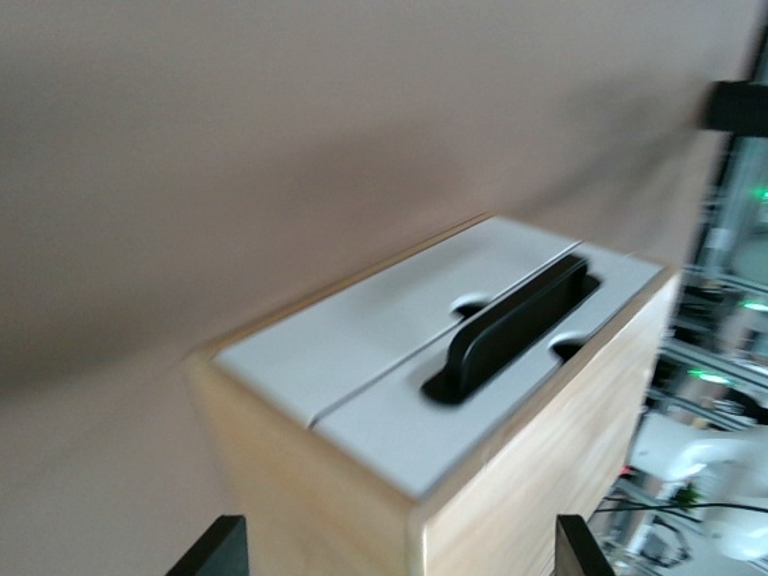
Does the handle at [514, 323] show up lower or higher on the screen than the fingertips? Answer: The handle at [514, 323] is higher in the photo.
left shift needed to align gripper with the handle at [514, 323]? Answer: no
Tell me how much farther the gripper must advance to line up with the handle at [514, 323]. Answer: 6.9 inches ahead.
